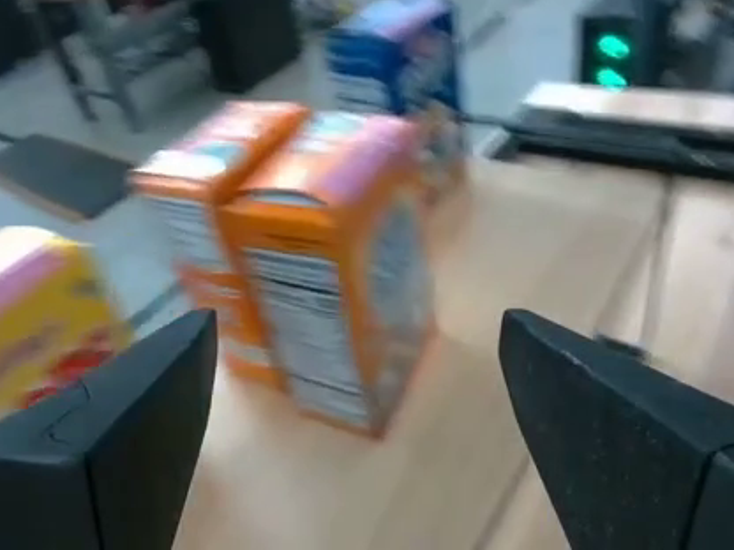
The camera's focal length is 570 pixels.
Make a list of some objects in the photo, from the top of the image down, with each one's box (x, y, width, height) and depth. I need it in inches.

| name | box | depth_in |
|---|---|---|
| orange box | [131, 102, 180, 286] | 8.5 |
| orange box | [226, 113, 210, 324] | 7.2 |
| wooden desk | [176, 160, 482, 390] | 12.7 |

